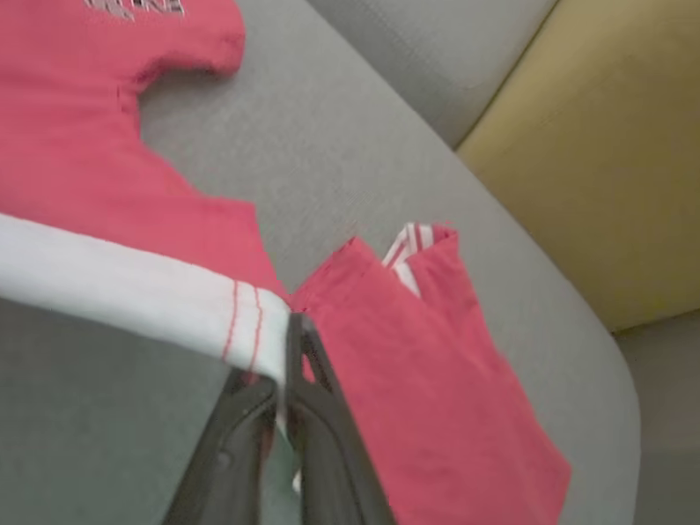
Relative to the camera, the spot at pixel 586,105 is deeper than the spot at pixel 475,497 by 23 centimeters.
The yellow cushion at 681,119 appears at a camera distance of 43 centimeters.
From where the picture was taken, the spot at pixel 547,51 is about 67 centimeters away.
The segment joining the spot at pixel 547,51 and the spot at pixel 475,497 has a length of 63 centimeters.
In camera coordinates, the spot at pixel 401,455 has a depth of 23 centimeters.
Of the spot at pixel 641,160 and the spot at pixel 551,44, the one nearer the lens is the spot at pixel 641,160.
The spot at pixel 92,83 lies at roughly 22 centimeters from the camera.
